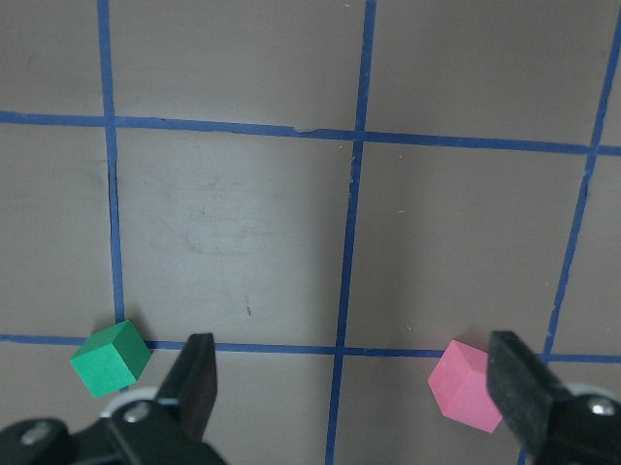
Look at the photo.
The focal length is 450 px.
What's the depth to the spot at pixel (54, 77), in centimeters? 41.4 centimeters or so.
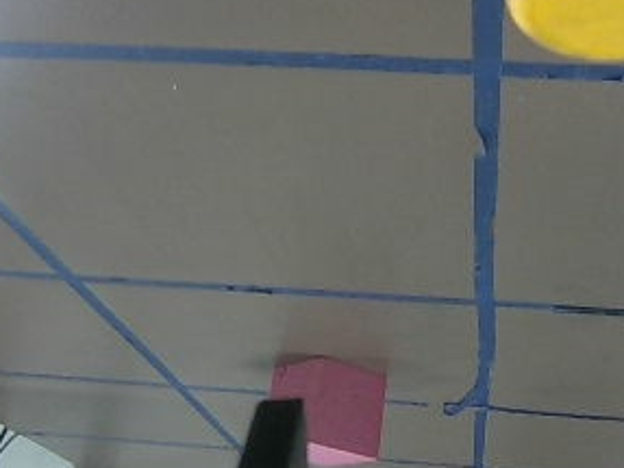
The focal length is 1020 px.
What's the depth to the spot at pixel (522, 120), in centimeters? 36.5 centimeters or so.
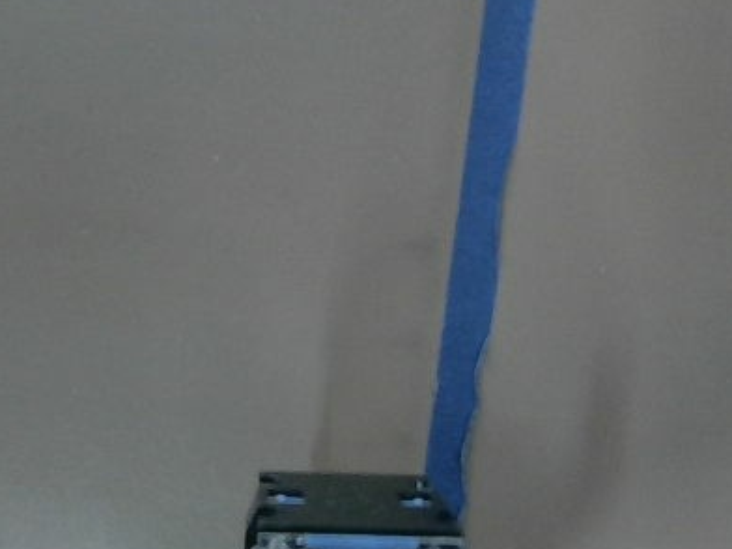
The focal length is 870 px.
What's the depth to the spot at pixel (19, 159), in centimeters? 18.0 centimeters or so.
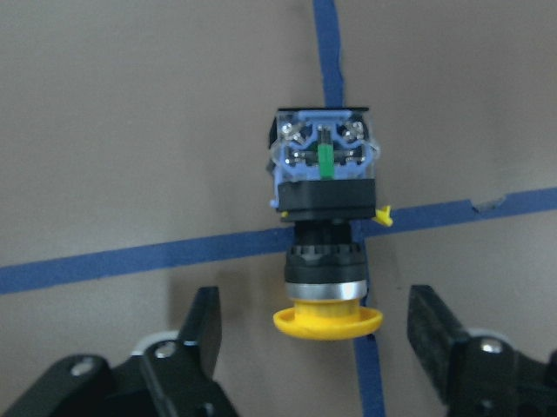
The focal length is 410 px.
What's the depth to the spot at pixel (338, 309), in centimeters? 13.7 centimeters or so.
